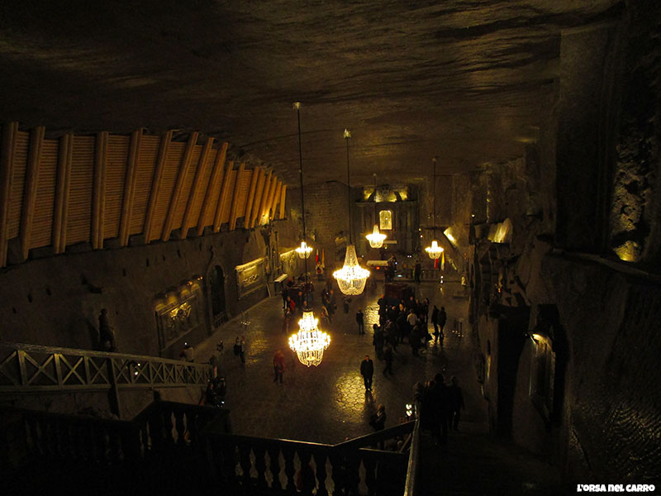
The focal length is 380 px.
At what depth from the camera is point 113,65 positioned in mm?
4203

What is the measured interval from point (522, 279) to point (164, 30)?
21.4 feet

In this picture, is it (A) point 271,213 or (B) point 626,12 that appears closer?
(B) point 626,12

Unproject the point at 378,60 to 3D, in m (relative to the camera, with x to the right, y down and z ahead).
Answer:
(0.61, -2.34, 4.71)

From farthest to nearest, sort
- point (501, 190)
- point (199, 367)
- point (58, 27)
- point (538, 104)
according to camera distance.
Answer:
point (501, 190) → point (199, 367) → point (538, 104) → point (58, 27)

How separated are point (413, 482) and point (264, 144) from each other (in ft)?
29.3

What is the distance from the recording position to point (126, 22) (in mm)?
3350

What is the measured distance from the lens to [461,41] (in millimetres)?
4227

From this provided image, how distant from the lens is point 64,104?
5.19 m

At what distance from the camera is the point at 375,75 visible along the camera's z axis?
17.3ft

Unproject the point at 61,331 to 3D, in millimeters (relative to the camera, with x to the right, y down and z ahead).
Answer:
(-5348, 1651, 7480)

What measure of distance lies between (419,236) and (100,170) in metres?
19.2

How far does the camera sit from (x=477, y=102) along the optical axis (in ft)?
22.3

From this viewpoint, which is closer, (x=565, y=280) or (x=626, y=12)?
(x=626, y=12)

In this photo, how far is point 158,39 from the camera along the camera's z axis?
12.2 feet

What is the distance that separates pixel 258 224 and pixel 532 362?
12.8 meters

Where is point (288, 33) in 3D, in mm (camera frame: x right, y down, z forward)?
(-426, -2191, 3844)

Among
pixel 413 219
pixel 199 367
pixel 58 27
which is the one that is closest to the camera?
pixel 58 27

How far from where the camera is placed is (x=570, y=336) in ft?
12.5

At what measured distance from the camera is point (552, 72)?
517 cm

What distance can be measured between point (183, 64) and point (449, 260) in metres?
16.2

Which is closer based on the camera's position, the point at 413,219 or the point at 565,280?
the point at 565,280

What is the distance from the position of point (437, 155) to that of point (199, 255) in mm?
8382
